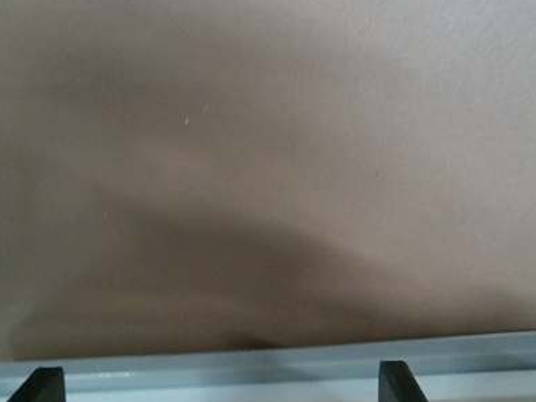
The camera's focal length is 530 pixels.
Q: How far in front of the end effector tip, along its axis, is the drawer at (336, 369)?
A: 30 millimetres.
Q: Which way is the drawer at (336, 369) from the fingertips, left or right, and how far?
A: Right: 39 millimetres.
